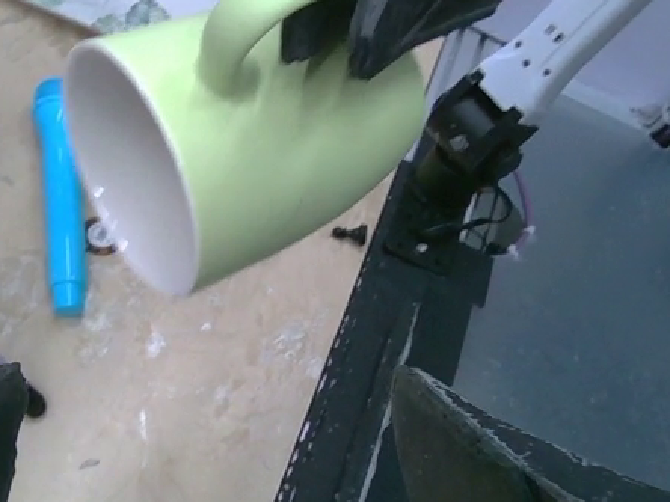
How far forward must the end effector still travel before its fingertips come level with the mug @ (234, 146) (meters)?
Approx. 0.051 meters
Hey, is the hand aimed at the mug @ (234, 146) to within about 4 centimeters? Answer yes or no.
Yes
